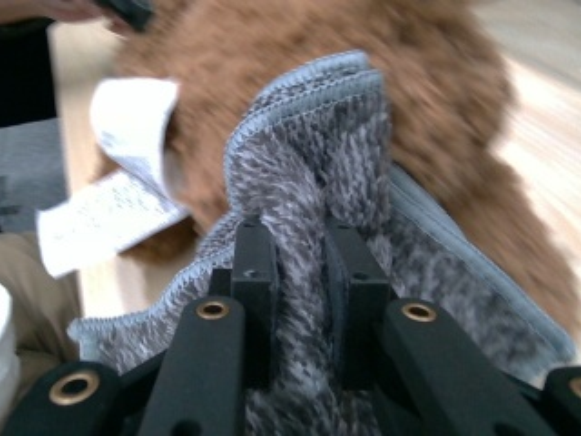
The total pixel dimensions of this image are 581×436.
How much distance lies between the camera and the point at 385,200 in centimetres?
11.3

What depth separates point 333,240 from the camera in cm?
9.1

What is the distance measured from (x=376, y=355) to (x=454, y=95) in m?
0.109

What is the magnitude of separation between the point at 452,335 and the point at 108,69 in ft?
1.371

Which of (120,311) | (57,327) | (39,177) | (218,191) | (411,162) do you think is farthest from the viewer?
(39,177)

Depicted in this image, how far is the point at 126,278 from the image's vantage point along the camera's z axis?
0.703ft

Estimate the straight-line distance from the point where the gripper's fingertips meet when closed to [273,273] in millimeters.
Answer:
35

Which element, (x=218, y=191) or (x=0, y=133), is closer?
(x=218, y=191)

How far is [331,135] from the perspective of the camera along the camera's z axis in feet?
0.362

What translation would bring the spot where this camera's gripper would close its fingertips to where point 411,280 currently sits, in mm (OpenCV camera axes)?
(35, 11, 2)

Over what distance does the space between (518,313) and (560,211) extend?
15.4 centimetres

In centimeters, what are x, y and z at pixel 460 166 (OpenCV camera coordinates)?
(5.9, -1.8, 14.4)

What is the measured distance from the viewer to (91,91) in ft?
1.172

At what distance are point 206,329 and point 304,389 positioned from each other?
2.8 cm

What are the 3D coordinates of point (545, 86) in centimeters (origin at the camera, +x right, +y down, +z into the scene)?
(18.4, -9.5, 30.2)

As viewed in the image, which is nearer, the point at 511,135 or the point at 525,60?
the point at 511,135

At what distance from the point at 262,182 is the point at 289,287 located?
0.105 feet

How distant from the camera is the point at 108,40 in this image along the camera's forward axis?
0.429 m

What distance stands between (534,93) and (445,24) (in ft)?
0.611

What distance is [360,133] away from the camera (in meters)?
0.109

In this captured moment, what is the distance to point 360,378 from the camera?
79 mm

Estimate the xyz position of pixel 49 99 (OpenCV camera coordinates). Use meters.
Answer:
(-0.771, -0.382, 1.194)

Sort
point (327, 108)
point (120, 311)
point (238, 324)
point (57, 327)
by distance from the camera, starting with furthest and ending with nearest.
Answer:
point (57, 327) > point (120, 311) > point (327, 108) > point (238, 324)

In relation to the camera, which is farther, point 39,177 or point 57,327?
point 39,177

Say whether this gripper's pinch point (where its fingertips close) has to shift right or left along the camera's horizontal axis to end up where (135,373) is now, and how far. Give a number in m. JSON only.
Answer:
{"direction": "left", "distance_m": 0.024}

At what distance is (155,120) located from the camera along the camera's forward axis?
18.4 cm

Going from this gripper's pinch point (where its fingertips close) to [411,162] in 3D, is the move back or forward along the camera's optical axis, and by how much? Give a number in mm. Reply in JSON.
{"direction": "forward", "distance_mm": 22}
